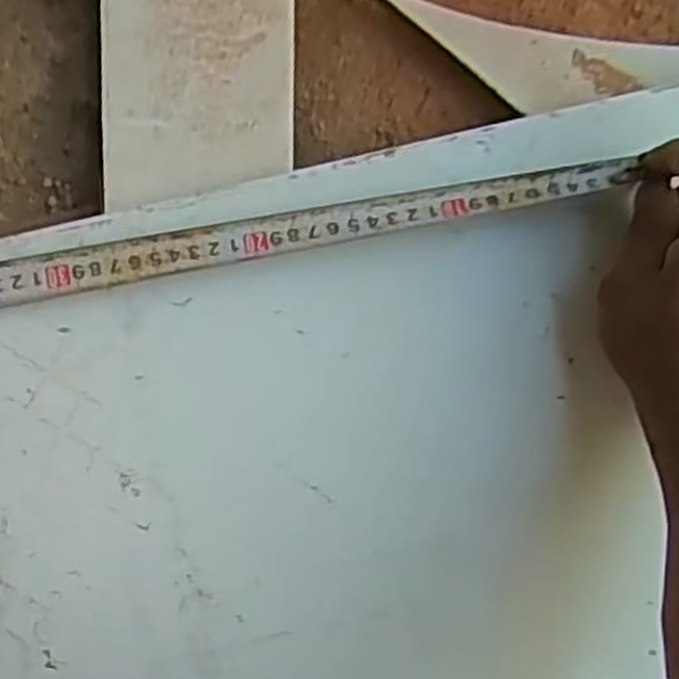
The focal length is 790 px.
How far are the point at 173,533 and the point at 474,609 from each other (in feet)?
0.544

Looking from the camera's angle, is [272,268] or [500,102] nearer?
[272,268]

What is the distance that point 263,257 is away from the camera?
0.414m

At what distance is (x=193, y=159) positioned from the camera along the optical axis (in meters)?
0.432

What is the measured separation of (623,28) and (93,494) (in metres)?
0.376

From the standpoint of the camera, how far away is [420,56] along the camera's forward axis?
18.90 inches

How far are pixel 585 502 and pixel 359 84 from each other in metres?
0.255

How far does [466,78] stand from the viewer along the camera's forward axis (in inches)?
18.81

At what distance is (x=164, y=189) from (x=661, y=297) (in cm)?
24.4

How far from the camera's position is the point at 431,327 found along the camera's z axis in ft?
1.406

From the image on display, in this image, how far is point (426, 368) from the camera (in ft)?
1.400

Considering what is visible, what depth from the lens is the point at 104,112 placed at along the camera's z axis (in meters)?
0.428

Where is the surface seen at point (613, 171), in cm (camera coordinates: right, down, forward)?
(13.1, -7.6, 45.1)

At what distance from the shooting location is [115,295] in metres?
0.401

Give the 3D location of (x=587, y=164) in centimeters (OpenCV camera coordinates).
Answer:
(11.9, -8.0, 45.1)

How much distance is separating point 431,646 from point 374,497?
0.281 feet

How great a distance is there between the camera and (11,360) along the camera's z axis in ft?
1.277

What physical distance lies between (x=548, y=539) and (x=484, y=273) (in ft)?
0.471

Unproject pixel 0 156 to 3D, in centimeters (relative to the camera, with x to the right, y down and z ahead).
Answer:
(-18.6, -9.6, 43.8)
